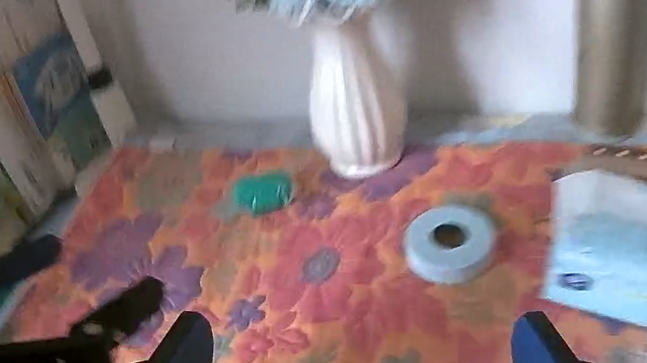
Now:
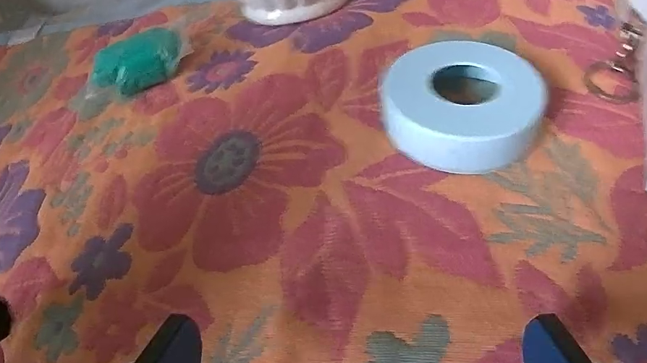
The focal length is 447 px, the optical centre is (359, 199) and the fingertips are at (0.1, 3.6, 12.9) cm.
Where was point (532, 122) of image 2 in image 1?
[482, 258]
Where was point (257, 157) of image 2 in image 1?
[338, 265]
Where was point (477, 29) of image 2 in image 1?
[473, 191]
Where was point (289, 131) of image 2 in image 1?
[356, 252]
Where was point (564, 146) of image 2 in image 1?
[504, 270]
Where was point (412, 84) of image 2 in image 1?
[423, 234]
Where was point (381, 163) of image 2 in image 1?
[401, 275]
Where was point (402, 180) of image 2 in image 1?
[411, 285]
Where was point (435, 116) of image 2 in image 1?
[431, 253]
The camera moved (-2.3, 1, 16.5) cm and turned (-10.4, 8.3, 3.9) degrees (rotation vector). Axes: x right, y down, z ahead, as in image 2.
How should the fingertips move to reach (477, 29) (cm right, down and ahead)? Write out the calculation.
Match in image 1: (473, 191)
Lens distortion: too large to triangulate
Depth ≈ 23.2 cm
Right of the camera ≈ 6.6 cm
Down from the camera ≈ -9.5 cm
From the fingertips = (right, down, depth) − fingertips = (6.6, -9.5, 23.2) − (0.1, 3.6, 12.9) = (6.5, -13.1, 10.3) cm
If I closed now, would that point be between the fingertips? no
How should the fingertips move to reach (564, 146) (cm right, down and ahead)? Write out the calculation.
Match in image 1: (504, 270)
Lens distortion: large, but it has little effect on this depth
Without the rotation = (504, 270) rotated by (10.4, -8.3, -3.9) degrees = (436, 180)
Shift in x = 436 − 564 = -128 px
Pixels from centre = 436 − 359 = 77 px
Depth = (focal length × move right − pixels from centre × move ahead) / shift = (447 × (-2.3) − 77 × 16.5) / (-128) = (-1028.1 − 1270.5) / (-128) = -2298.6 / (-128) = 18.0 cm
Right of the camera ≈ 9.0 cm
Down from the camera ≈ -2.3 cm
From the fingertips = (right, down, depth) − fingertips = (9.0, -2.3, 18.0) − (0.1, 3.6, 12.9) = (8.9, -5.9, 5.1) cm
If I closed now, would that point be between the fingertips? no
